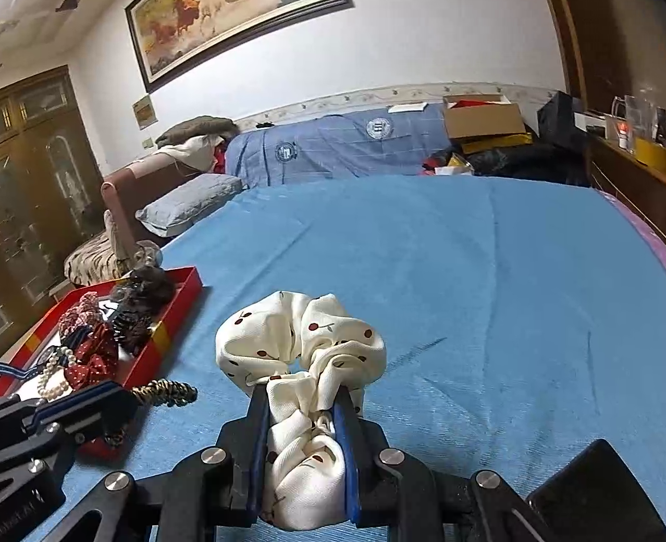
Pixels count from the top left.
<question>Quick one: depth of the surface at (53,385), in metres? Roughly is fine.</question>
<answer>About 0.24 metres</answer>
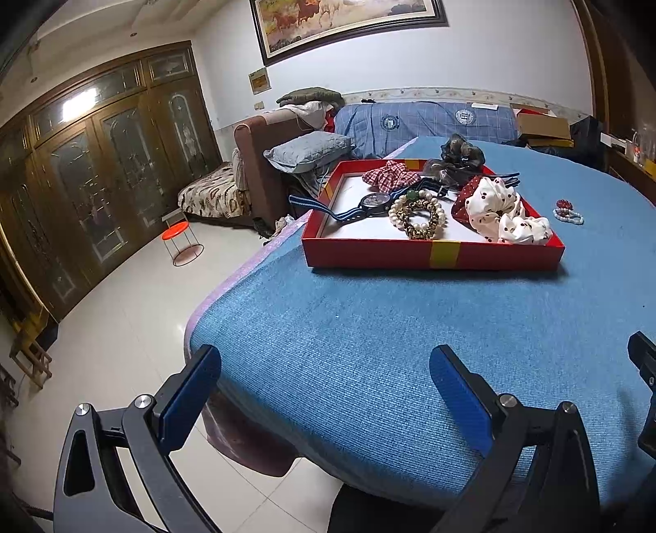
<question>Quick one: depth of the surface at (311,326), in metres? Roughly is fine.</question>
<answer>About 0.18 metres</answer>
